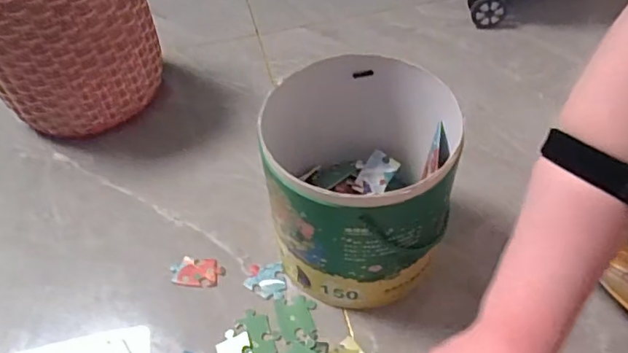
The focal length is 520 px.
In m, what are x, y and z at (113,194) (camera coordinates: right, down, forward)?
(-0.247, 0.022, 0.644)

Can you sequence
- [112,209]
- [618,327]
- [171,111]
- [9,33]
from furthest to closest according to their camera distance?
[171,111] → [112,209] → [9,33] → [618,327]

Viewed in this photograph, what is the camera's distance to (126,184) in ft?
2.141

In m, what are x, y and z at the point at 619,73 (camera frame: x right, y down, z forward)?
(0.176, -0.059, 0.301)

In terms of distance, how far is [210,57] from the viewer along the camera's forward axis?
32.19 inches

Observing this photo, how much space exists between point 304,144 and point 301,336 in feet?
0.672

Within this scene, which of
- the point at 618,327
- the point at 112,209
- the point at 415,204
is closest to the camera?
the point at 415,204

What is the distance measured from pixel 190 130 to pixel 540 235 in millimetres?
505

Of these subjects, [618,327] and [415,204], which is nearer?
[415,204]

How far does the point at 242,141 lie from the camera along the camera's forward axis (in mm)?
691

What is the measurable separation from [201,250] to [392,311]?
0.220 metres

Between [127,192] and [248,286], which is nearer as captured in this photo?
[248,286]

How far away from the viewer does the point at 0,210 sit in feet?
2.096

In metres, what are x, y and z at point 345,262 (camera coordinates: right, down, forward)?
(0.028, 0.077, 0.467)

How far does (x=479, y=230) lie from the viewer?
59.0cm

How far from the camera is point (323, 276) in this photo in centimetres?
50.0

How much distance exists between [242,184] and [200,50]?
0.294 m

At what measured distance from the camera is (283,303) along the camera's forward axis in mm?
541

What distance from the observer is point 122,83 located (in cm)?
66.2

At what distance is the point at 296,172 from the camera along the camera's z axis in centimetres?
60.2

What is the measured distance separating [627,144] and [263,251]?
383 millimetres

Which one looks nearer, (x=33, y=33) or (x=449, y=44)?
(x=33, y=33)
